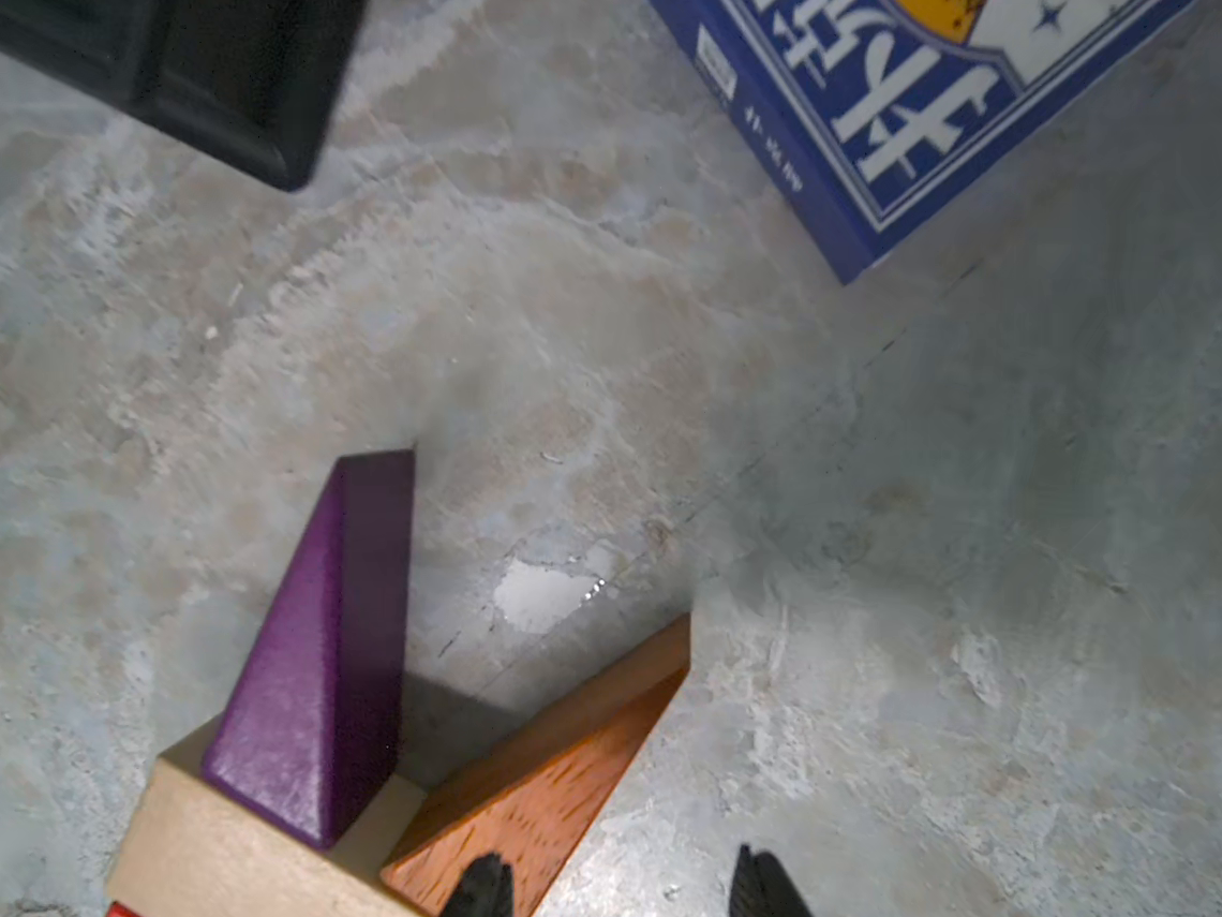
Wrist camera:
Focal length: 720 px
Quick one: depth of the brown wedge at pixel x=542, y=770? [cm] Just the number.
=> 12.2
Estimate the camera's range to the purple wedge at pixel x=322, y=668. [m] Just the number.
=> 0.123
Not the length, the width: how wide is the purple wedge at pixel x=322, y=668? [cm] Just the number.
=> 2.8
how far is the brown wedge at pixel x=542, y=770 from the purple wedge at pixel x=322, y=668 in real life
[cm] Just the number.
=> 4.1
